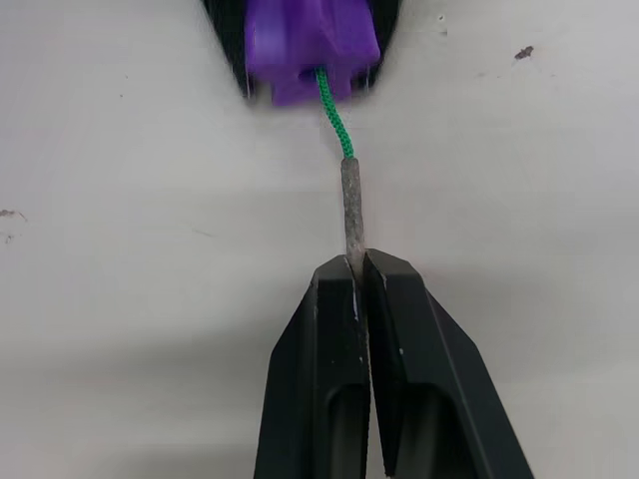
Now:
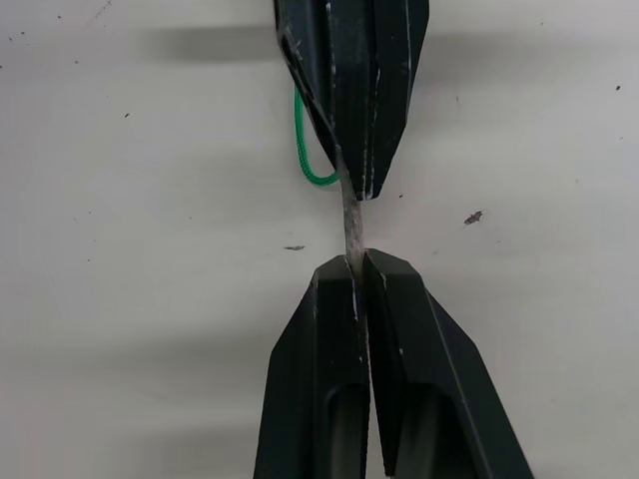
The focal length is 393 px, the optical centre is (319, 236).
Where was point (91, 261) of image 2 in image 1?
[117, 102]
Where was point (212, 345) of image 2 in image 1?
[249, 180]
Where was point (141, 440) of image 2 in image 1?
[176, 275]
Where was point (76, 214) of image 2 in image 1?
[99, 57]
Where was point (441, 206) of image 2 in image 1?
[488, 43]
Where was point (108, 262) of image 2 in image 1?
[135, 103]
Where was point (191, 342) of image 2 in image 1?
[226, 178]
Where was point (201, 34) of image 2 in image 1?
out of view
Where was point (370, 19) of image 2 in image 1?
out of view
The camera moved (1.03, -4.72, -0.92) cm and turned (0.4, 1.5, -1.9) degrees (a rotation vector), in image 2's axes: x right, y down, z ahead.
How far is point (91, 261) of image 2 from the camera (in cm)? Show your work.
Match in image 1: (117, 102)
Lens distortion: small
Corrected for the turn = (117, 102) rotated by (-0.4, -1.5, 1.9) degrees = (109, 96)
Parallax in y = 96 - 261 = -165 px
Pixels from centre = 96 - 236 = -140 px
Depth = (focal length * move down - pixels from centre * move ahead) / parallax = (393 * (-4.72) - (-140) * (-0.92)) / (-165) = (-1854.96 - 128.8) / (-165) = -1983.76 / (-165) = 12.0 cm
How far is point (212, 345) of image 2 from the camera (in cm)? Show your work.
Match in image 1: (249, 180)
Lens distortion: small
Corrected for the turn = (249, 180) rotated by (-0.4, -1.5, 1.9) degrees = (240, 180)
Parallax in y = 180 - 345 = -165 px
Pixels from centre = 180 - 236 = -56 px
Depth = (focal length * move down - pixels from centre * move ahead) / parallax = (393 * (-4.72) - (-56) * (-0.92)) / (-165) = (-1854.96 - 51.52) / (-165) = -1906.48 / (-165) = 11.6 cm
